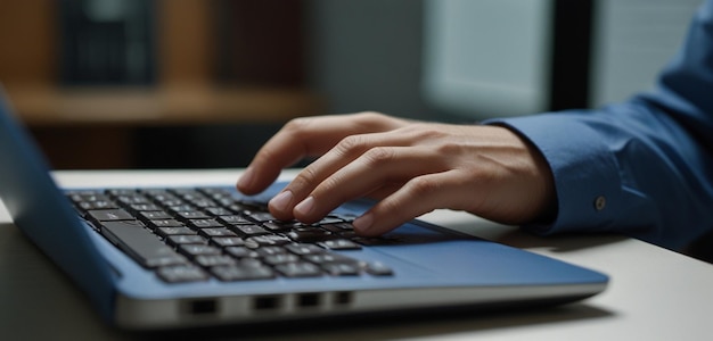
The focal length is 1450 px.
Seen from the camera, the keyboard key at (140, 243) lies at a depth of 68.6cm.
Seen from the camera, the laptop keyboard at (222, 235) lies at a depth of 71.3cm.
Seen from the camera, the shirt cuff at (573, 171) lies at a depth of 86.7cm.
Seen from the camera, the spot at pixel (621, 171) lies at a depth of 90.7cm.
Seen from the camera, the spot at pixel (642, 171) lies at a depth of 93.1cm.
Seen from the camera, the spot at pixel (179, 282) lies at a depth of 61.3cm.
